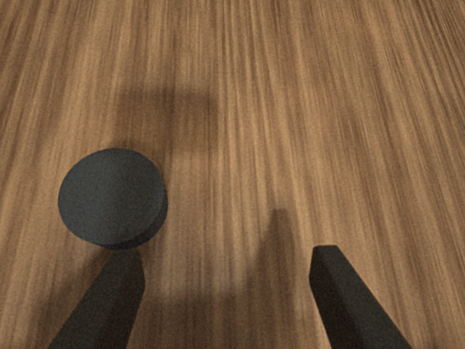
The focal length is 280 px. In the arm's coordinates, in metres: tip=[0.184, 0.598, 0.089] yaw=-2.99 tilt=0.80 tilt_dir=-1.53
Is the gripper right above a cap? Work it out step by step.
Cap: at (113, 199)
Spot straight below the gripper: (219, 268)
Gap right in the picture ≈ -0.040 m
Gap up in the picture ≈ 0.023 m
Picture right, in the arm's axes = (cos(yaw), sin(yaw)) = (cos(-2.99), sin(-2.99)) = (-0.989, -0.151)
Picture up, in the arm's axes = (-sin(yaw), cos(yaw)) = (0.151, -0.989)
Move = gap right × picture right + gap up × picture up = -0.040 × (-0.989, -0.151) + 0.023 × (0.151, -0.989) = (0.043, -0.017) m
Target = tip + move = (0.184, 0.598) + (0.043, -0.017) = (0.227, 0.581) m
Distance to move = √(0.043² + (-0.017)²) = 0.046 m
Lined up (within 0.02 m)? 0.046 ≥ 0.02, so no
